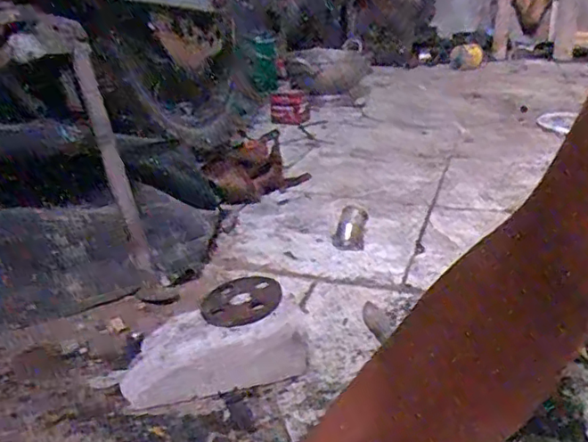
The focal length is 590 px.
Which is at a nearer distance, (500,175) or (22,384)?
(22,384)

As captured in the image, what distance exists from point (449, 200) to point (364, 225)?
8.69 inches

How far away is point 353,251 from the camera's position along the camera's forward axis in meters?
0.84

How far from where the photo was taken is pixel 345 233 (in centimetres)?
84.5

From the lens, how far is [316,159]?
4.183 ft

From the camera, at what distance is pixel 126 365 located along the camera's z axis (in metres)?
0.58

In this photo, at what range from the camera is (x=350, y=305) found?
692 millimetres

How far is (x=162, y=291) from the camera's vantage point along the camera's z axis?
27.80 inches

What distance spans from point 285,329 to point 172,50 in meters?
0.65

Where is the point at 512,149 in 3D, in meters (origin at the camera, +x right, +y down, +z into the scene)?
(0.504, -0.165, 1.364)

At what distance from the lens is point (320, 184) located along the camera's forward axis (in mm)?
1125

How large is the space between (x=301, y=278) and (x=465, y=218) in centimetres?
33.2

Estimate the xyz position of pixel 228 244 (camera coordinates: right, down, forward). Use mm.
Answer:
(-95, 34, 857)

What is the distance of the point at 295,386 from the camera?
0.55 m

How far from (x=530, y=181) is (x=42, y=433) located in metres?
0.97

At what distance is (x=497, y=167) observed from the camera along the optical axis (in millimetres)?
1215

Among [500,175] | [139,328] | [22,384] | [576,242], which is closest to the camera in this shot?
[576,242]

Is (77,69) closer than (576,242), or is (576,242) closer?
(576,242)

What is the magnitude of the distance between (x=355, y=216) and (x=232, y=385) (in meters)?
0.38

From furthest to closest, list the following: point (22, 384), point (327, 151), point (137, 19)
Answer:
point (327, 151), point (137, 19), point (22, 384)

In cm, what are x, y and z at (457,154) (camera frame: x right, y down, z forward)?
(36.6, -14.9, 132.6)

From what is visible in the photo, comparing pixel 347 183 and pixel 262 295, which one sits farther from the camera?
pixel 347 183

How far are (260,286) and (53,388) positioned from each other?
0.21 m
